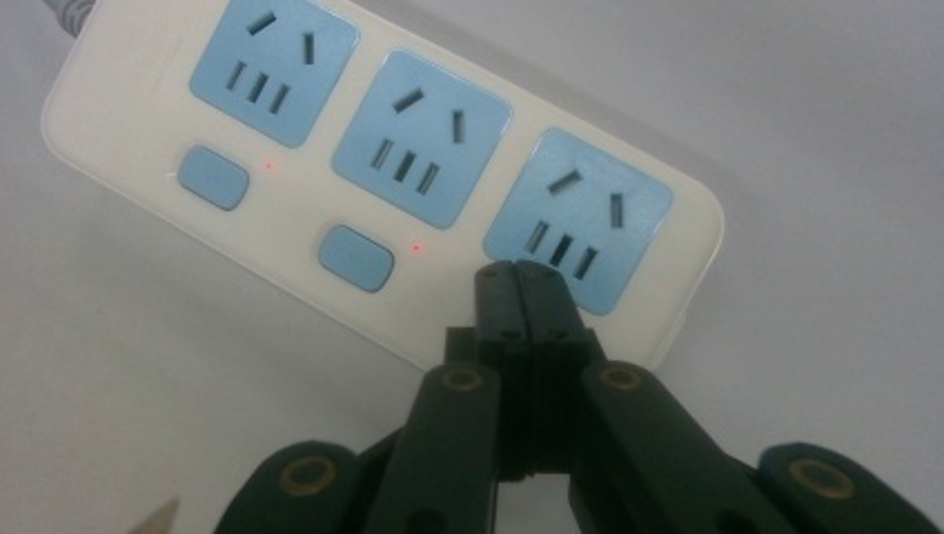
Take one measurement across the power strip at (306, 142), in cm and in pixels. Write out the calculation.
True size ≈ 16.5 cm
Edge pixels: (86, 28), (673, 332)
Size in pixels = √((673 − 86)² + (332 − 28)²) = 661 px
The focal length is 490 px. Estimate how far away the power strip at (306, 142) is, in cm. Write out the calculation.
Depth = focal length × true size / size in pixels = 490 × 16.5 / 661 = 12.2 cm
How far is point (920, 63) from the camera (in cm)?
13.4
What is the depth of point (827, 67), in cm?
13.6
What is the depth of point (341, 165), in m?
0.117
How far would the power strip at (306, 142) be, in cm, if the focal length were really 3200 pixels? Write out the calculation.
Depth = focal length × true size / size in pixels = 3200 × 16.5 / 661 = 79.9 cm
